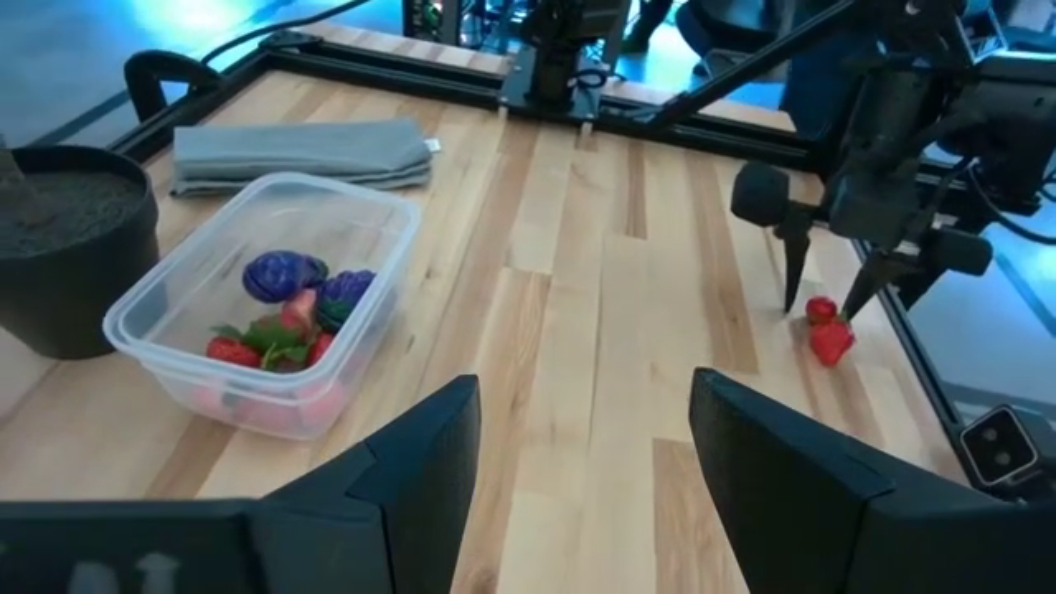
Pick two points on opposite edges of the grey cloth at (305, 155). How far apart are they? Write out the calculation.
Real span ≈ 23.1 cm
Endpoints: (173, 159), (430, 153)
Apparent span = sqrt((430 - 173)^2 + (159 - 153)^2) = 257 px
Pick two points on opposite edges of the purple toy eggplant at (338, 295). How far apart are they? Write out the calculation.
Real span ≈ 4.3 cm
Endpoints: (319, 324), (356, 271)
Apparent span = sqrt((356 - 319)^2 + (324 - 271)^2) = 65 px
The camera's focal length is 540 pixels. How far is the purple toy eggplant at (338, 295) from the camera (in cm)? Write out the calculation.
Depth = focal length * real span / apparent span = 540 * 4.3 / 65 = 35.7 cm
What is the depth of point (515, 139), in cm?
64.3
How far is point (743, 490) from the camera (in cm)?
8.3
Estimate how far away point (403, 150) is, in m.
0.558
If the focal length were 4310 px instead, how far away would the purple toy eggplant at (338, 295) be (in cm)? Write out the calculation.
Depth = focal length * real span / apparent span = 4310 * 4.3 / 65 = 285.1 cm
